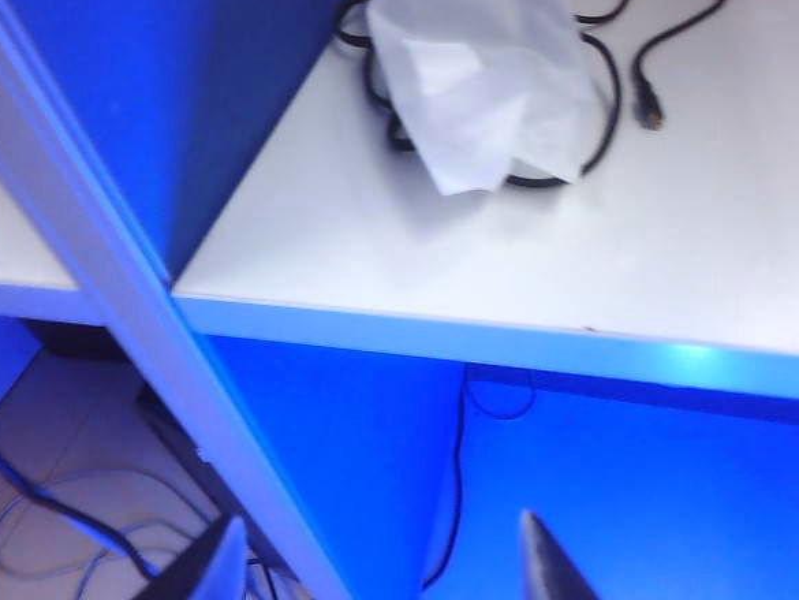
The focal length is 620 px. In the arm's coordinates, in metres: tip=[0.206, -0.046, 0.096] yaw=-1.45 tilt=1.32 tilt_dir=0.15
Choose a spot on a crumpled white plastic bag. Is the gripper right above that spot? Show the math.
Crumpled white plastic bag: at (474, 60)
Spot straight below the gripper: below the picture
Gap right in the picture ≈ 0.019 m
Gap up in the picture ≈ 0.256 m
Picture right, in the arm's axes = (cos(yaw), sin(yaw)) = (cos(-1.45), sin(-1.45)) = (0.121, -0.993)
Picture up, in the arm's axes = (-sin(yaw), cos(yaw)) = (0.993, 0.121)
Move = gap right × picture right + gap up × picture up = 0.019 × (0.121, -0.993) + 0.256 × (0.993, 0.121) = (0.257, 0.012) m
New position = tip + move = (0.206, -0.046) + (0.257, 0.012) = (0.463, -0.034) m
Distance to move = √(0.257² + 0.012²) = 0.257 m
Lined up (within 0.02 m)? 0.257 ≥ 0.02, so no
